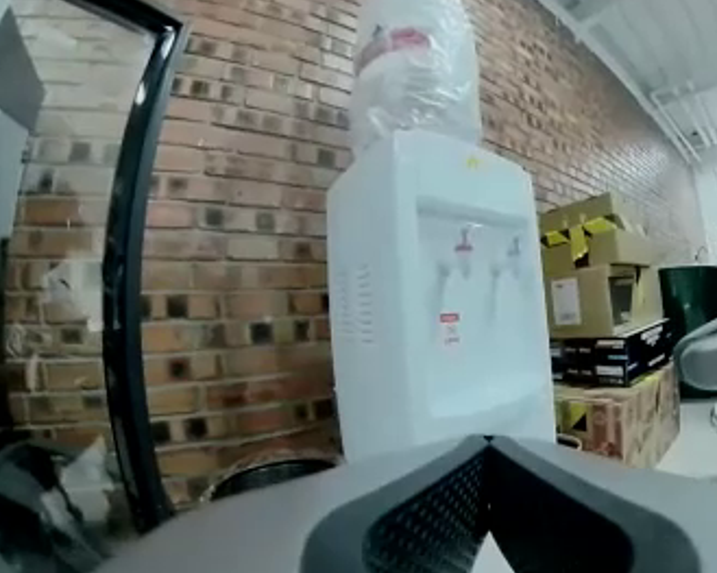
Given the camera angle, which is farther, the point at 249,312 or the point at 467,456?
the point at 249,312

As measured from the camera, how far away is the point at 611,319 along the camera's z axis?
0.775 meters

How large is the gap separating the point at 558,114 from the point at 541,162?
17.42 inches

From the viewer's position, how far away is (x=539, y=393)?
47.0cm

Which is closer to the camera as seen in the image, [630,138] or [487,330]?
[487,330]

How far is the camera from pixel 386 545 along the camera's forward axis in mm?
68

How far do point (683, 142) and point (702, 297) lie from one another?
3.846 meters

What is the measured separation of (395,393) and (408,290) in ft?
0.449

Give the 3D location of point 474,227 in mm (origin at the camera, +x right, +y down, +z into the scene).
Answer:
(178, -94, 491)

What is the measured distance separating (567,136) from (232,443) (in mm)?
1884

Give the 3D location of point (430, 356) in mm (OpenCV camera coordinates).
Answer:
(94, 96, 438)

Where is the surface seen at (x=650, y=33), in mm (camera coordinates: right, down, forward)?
(2459, -2447, 1730)

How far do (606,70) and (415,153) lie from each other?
2852 mm

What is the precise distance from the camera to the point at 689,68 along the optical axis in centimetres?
188.1

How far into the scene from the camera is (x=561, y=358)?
972 millimetres

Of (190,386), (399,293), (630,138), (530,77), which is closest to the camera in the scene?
(399,293)

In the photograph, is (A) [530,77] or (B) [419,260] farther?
(A) [530,77]

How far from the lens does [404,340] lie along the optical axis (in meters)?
0.408

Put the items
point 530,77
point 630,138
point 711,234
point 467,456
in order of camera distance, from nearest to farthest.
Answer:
point 467,456 → point 530,77 → point 630,138 → point 711,234

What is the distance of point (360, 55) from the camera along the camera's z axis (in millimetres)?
603

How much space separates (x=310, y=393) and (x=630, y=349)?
0.912m

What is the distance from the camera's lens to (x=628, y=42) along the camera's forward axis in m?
1.902

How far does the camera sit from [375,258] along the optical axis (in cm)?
46.6
